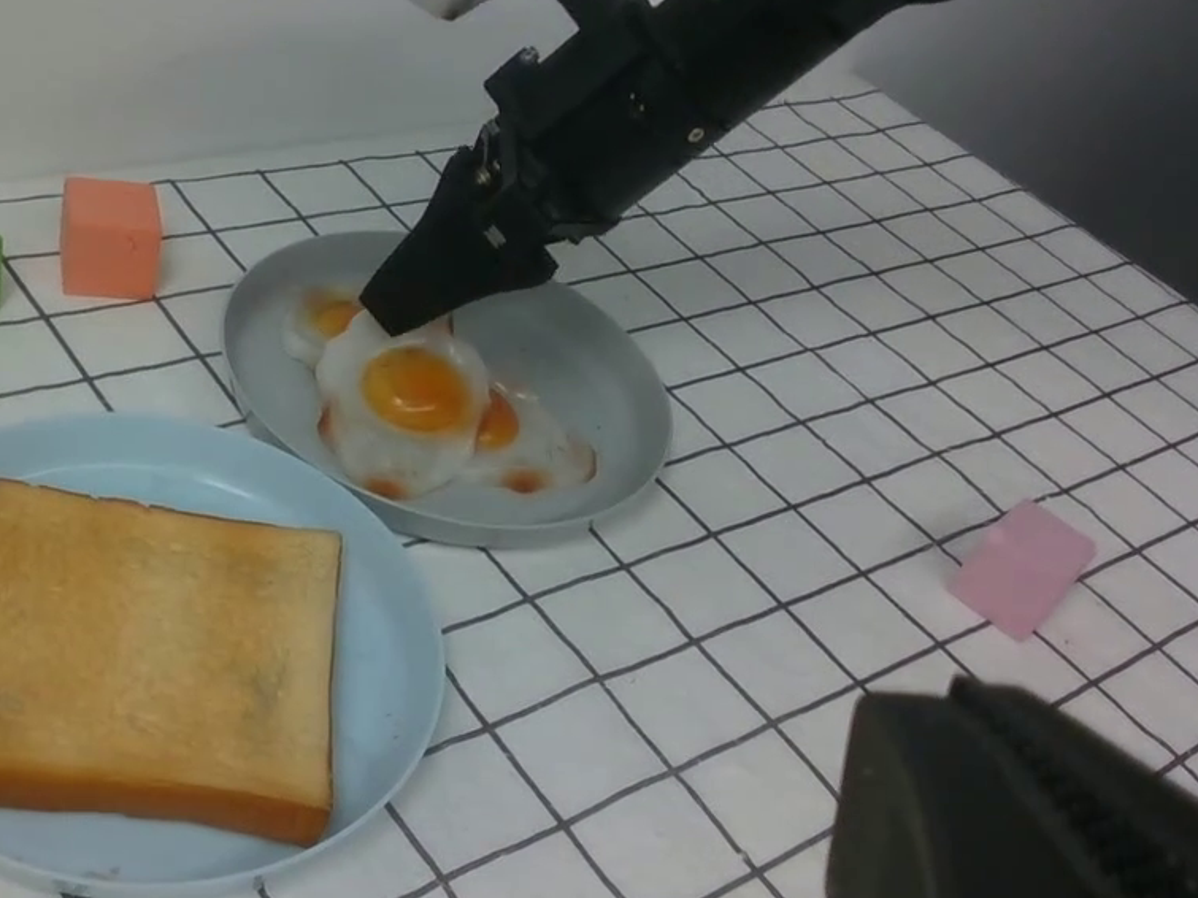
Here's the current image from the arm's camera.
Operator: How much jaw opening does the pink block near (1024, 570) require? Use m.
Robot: I'd say 0.038 metres.
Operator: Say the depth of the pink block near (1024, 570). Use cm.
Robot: 55.5 centimetres from the camera.
